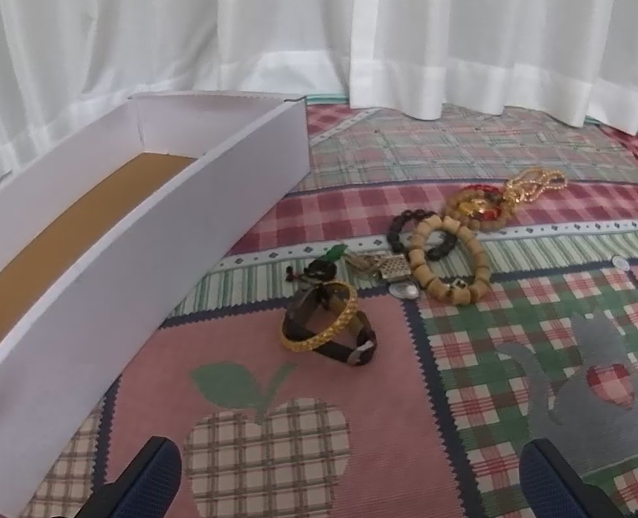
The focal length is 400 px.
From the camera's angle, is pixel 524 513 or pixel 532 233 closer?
pixel 524 513

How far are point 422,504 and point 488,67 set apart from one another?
639mm

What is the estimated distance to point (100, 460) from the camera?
23.0 cm

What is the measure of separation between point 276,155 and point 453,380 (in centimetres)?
28.0

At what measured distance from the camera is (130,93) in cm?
61.6

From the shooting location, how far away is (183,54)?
591 millimetres

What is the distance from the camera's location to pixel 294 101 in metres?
0.415

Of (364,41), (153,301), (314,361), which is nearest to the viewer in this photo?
(314,361)

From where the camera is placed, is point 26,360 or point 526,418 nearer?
point 26,360

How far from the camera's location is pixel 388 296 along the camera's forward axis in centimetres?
32.5

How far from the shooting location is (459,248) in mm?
365

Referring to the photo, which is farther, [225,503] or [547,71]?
[547,71]

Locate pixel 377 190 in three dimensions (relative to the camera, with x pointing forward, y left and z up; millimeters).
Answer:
(444, -64, 78)

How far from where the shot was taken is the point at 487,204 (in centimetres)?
40.9

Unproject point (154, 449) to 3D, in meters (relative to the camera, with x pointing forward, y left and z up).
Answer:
(0.088, 0.043, -0.047)

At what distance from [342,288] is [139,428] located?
0.182 meters

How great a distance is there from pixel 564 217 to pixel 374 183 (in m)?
0.225

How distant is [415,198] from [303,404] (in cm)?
26.5

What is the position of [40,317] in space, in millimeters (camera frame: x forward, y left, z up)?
(209, 177, -29)

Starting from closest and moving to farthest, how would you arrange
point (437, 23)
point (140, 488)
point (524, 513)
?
point (140, 488), point (524, 513), point (437, 23)

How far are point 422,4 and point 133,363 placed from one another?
57.8cm

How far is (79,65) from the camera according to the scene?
559 millimetres

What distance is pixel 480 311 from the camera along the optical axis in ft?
0.999
